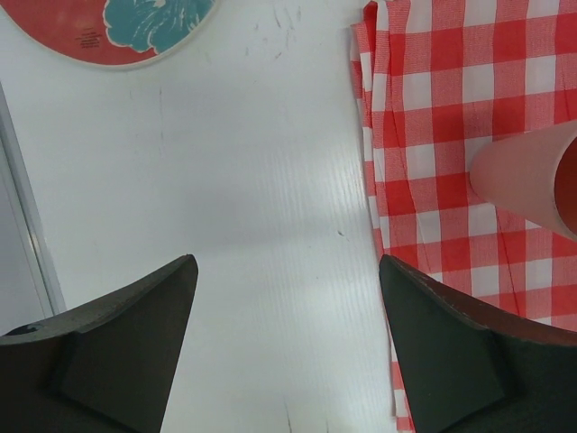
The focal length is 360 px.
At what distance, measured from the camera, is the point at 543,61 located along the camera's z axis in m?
0.310

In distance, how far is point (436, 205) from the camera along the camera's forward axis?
0.341 meters

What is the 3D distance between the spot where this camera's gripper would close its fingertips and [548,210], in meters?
0.182

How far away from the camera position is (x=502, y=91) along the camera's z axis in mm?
317

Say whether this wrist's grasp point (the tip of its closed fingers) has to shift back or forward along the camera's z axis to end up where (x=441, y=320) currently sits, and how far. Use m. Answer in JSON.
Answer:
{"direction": "back", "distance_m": 0.061}

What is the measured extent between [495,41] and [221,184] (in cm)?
28.2

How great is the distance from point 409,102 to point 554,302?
254 millimetres

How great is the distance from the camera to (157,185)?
349mm

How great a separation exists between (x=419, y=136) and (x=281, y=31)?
0.523ft

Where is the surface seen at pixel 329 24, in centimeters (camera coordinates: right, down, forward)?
(4.5, -18.1, 31.7)

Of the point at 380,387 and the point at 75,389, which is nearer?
the point at 75,389

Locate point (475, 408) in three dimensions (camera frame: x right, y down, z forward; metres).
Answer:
(0.041, 0.038, 0.073)

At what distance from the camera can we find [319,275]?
361 mm

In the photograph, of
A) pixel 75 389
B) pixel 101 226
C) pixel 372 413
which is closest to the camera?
pixel 75 389

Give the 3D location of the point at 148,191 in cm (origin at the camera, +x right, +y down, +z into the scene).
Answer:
(-12.9, -3.3, 35.1)

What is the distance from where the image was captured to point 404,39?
30.7 cm

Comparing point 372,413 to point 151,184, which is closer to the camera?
point 151,184

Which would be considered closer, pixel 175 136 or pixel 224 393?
pixel 175 136

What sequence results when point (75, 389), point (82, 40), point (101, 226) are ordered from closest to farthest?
point (75, 389), point (82, 40), point (101, 226)

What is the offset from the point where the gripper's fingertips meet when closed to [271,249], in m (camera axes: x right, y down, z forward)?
(-0.007, 0.007, 0.208)

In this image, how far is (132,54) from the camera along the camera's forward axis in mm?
305

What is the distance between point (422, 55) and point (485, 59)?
0.190 ft

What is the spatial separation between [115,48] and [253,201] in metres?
0.179

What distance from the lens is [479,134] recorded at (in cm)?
32.6

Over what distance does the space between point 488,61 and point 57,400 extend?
0.380 m

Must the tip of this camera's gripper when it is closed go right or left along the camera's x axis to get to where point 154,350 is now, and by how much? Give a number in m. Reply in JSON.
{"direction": "left", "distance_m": 0.036}

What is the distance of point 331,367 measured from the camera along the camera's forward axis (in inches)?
14.93
